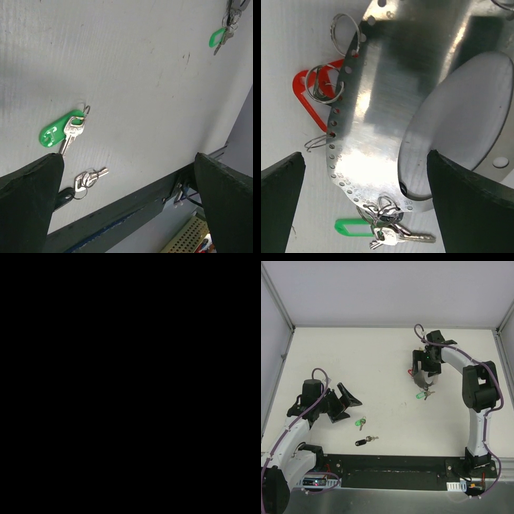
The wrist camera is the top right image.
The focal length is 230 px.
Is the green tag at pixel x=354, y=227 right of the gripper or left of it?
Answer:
left
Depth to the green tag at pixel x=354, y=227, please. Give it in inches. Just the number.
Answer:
8.4
